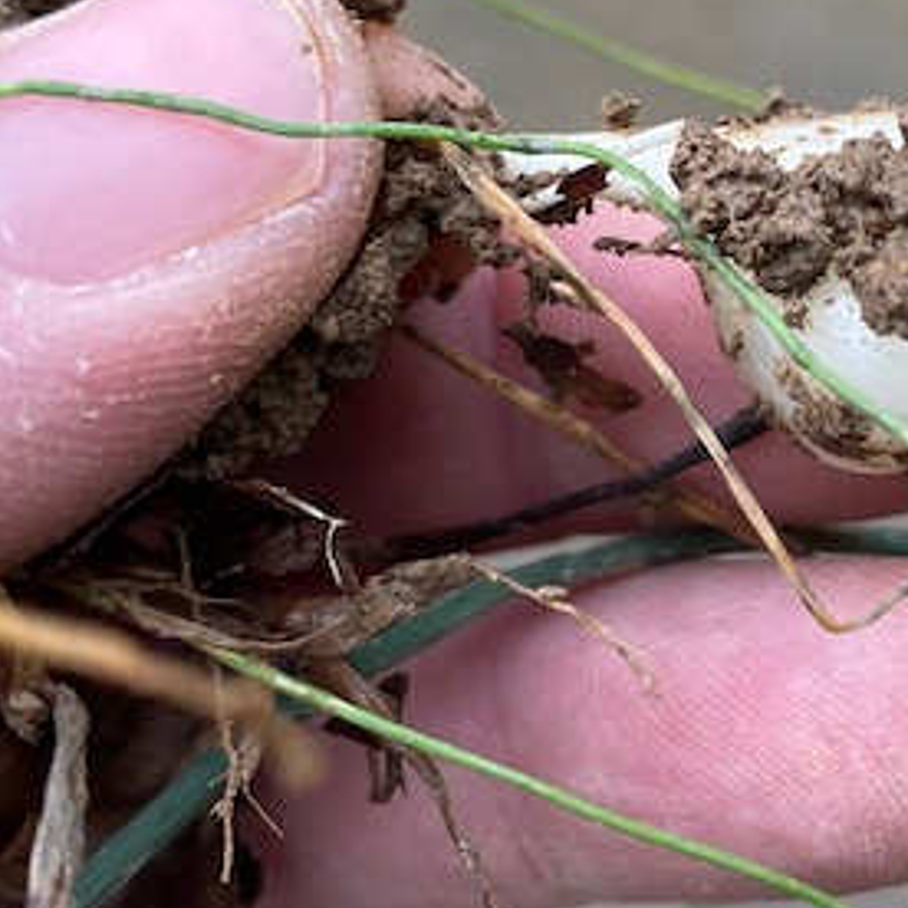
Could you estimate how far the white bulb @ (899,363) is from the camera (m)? Depth: 0.098 meters.
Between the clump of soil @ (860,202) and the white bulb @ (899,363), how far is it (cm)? Roughly 0.7 centimeters in a straight line.
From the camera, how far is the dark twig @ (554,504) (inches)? The depth is 4.4 inches.
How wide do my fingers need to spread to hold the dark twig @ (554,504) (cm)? About 0.1 centimeters across.
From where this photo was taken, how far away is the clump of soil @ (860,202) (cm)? It's about 9.9 centimeters away.
